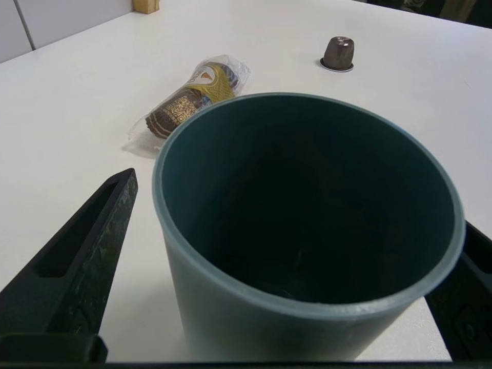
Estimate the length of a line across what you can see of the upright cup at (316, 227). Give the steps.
True size: about 6.1 cm
Opposite edges: (161, 227), (465, 227)
Size in pixels = 465 - 161 = 304 px
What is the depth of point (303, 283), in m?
0.142
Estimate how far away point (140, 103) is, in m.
0.285
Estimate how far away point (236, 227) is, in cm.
13.2
